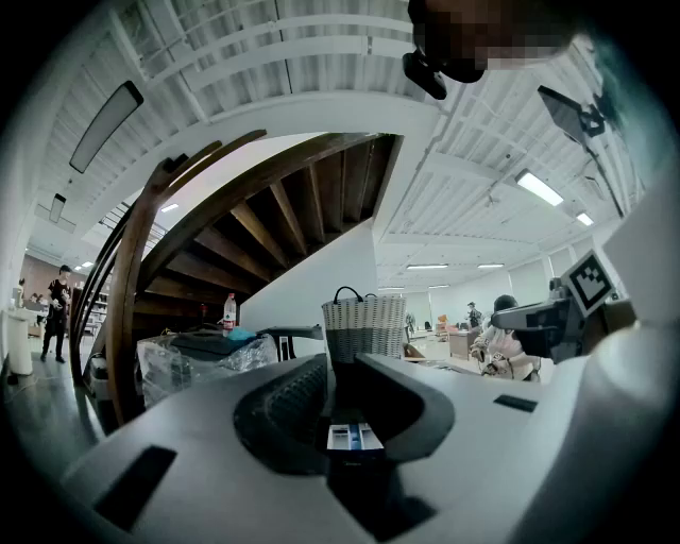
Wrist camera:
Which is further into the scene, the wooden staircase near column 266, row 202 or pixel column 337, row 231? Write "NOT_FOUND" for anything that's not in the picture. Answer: pixel column 337, row 231
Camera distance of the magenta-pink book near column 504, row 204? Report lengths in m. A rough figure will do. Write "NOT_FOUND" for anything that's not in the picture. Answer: NOT_FOUND
